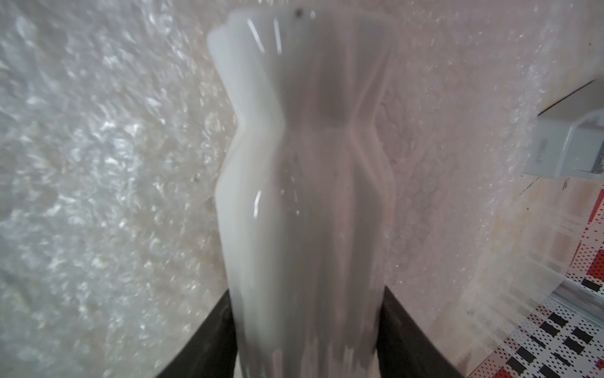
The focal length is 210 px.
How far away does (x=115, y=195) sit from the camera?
0.269 feet

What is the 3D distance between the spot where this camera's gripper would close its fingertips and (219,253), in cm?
4.8

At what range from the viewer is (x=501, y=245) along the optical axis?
254 mm

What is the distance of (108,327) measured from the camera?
95mm

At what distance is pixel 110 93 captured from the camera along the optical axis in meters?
0.073

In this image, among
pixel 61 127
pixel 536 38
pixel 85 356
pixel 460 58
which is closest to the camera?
pixel 61 127

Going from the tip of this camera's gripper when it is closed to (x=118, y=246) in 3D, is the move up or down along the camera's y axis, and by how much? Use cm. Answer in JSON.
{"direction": "up", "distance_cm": 2.7}

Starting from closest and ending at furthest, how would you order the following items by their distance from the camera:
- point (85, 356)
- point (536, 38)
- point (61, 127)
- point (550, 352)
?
point (61, 127)
point (85, 356)
point (536, 38)
point (550, 352)

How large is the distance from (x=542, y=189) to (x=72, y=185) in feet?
1.352

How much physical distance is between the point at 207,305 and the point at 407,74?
0.162 metres

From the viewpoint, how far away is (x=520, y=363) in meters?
0.428

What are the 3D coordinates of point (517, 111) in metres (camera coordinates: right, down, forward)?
(0.183, -0.059, 0.179)

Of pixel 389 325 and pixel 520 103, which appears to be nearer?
pixel 389 325

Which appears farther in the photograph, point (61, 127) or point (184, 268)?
point (184, 268)

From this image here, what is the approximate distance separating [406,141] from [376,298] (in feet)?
0.315

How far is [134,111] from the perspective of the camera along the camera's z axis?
0.252 ft

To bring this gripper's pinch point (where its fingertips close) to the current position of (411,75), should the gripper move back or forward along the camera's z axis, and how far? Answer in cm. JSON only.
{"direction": "forward", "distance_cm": 2.6}

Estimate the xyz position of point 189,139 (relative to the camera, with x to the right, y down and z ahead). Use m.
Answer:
(-0.046, -0.018, 0.087)

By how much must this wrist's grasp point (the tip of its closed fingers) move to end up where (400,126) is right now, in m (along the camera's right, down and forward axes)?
(0.059, -0.085, 0.035)

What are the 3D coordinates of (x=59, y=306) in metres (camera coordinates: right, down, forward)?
(-0.098, 0.045, 0.085)

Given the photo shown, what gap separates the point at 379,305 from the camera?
80mm

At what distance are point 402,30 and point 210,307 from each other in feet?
0.561

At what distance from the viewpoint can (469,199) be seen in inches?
7.49

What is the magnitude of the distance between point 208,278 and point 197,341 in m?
0.042

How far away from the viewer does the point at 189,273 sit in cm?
10.4
